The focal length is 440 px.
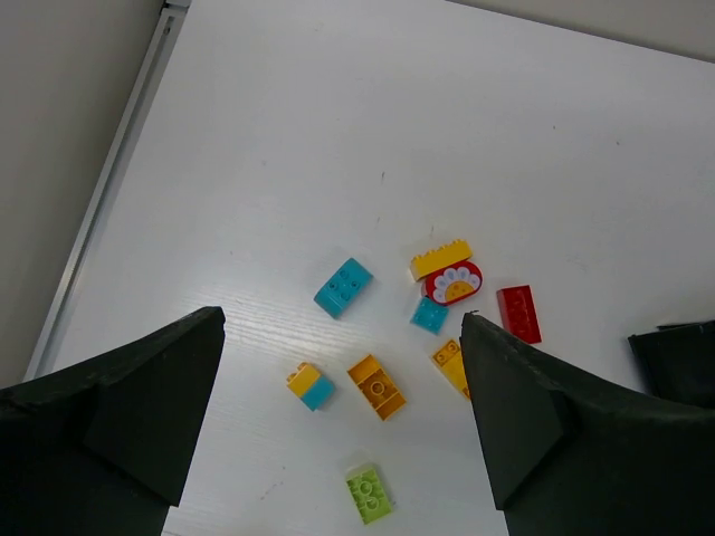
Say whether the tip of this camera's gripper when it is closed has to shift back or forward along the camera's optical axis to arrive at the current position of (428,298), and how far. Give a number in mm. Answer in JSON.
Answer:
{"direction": "forward", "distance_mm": 327}

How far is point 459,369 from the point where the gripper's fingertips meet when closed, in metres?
0.347

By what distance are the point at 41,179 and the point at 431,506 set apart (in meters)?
0.543

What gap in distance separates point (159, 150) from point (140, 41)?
0.168m

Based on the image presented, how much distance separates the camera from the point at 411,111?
0.542 m

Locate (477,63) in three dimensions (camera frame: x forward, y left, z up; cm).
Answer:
(55.8, -15.4, 26.8)

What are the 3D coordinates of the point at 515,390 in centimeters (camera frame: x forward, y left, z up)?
(9.8, -3.5, -2.7)

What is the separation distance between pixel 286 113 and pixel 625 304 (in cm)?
46.0

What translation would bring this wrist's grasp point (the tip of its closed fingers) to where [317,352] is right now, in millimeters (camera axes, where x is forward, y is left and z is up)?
(333, 37, -71)

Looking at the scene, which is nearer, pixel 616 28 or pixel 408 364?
pixel 408 364

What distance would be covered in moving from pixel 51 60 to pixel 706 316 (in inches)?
30.33

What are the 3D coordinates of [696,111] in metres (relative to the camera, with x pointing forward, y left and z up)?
(0.554, -0.433, 0.205)

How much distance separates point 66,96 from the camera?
18.77 inches

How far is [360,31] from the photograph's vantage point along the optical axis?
0.562m

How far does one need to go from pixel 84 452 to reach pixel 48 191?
1.692ft

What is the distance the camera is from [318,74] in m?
0.549

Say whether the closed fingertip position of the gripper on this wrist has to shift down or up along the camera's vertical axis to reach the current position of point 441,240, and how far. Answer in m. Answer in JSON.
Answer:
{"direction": "up", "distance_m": 0.053}

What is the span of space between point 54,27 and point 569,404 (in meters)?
0.575

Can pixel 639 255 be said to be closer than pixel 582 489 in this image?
No

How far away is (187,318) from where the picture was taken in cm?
13.1

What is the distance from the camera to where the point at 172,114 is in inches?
20.98

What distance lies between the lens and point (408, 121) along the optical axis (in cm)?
54.0

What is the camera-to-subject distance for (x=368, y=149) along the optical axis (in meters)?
0.531

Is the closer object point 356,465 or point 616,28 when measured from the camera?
point 356,465

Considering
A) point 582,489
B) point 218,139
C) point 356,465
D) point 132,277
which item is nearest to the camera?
point 582,489

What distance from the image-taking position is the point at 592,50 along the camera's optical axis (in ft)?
1.859

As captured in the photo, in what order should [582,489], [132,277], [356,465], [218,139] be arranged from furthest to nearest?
[218,139]
[132,277]
[356,465]
[582,489]
